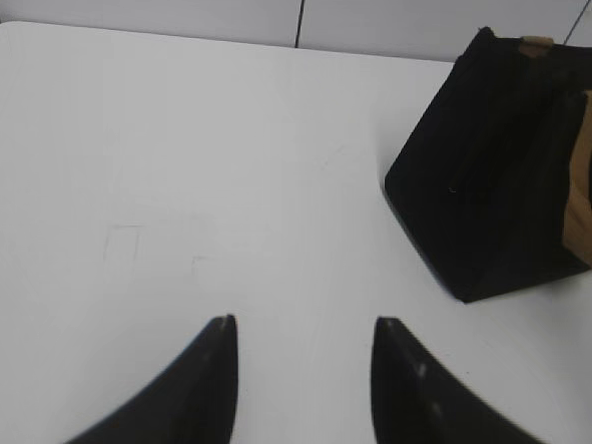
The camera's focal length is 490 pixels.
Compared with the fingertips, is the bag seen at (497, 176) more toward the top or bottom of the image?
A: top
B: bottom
A
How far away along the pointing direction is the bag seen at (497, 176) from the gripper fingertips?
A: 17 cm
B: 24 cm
B
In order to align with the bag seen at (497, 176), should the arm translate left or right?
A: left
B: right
B
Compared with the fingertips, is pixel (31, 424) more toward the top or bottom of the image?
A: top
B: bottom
B
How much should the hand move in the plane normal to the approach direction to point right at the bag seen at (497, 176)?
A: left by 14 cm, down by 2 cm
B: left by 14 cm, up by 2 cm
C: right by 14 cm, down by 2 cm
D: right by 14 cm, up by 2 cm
C
